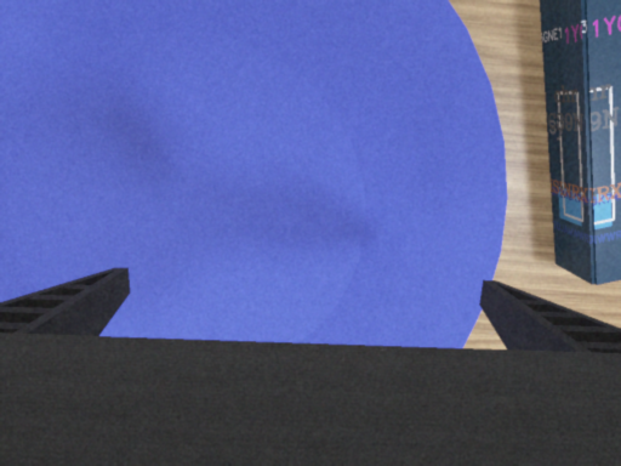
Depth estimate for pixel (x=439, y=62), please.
0.142 m
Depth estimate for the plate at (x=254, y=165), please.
0.156 m
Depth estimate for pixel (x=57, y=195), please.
0.154 m
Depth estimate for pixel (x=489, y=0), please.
0.151 m
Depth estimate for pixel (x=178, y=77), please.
0.147 m
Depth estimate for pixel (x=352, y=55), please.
0.144 m
